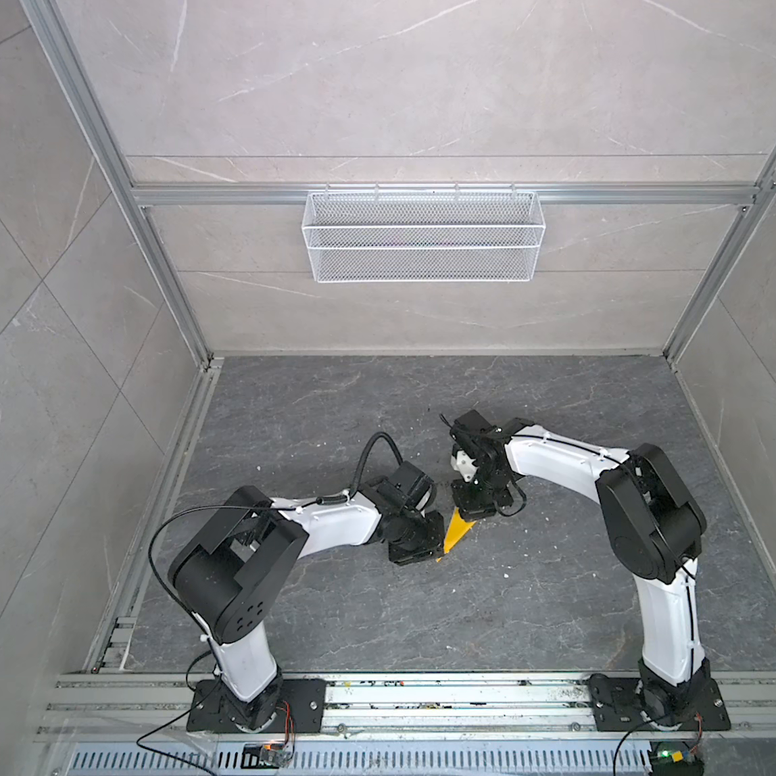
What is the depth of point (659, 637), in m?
0.62
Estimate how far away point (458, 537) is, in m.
0.92
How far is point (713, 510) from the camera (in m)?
0.97
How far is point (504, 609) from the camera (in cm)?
84.6
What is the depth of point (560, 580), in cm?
87.9
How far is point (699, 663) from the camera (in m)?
0.65
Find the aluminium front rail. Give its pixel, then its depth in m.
(150, 706), 0.761 m
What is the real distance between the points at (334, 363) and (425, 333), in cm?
23.8
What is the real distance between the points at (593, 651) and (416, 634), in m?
0.29
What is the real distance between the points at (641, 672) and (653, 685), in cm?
2.1
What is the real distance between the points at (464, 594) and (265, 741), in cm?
37.2
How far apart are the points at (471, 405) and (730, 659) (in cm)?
65.1
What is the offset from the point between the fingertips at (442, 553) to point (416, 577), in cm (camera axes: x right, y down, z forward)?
-4.7, 3.6, -2.4
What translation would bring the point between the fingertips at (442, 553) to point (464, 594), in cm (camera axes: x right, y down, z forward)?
3.5, 5.8, -4.4
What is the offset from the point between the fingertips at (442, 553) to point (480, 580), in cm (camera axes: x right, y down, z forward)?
6.7, 4.0, -2.5
